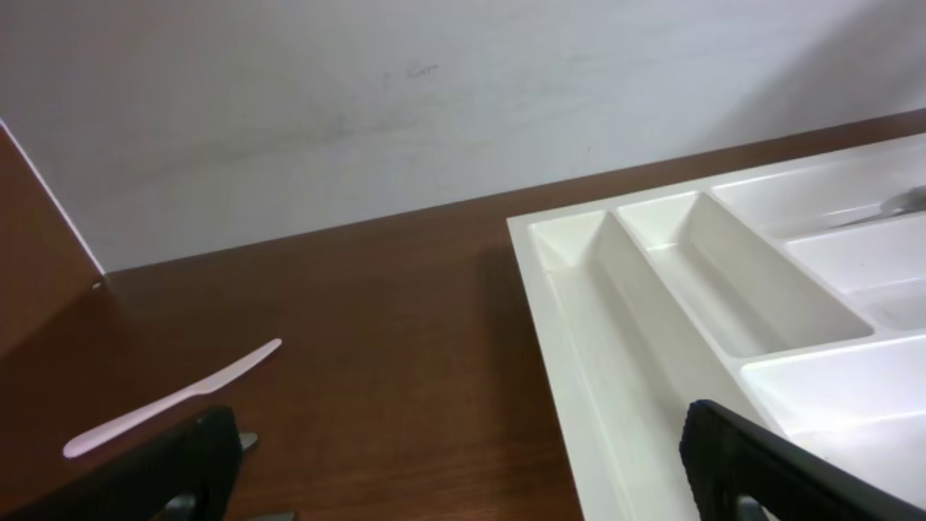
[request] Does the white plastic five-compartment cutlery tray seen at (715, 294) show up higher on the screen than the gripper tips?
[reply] yes
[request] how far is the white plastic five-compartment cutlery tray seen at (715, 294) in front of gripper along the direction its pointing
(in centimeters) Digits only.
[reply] 24.5
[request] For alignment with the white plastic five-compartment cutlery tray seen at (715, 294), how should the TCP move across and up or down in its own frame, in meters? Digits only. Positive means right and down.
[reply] 0.195, 0.111
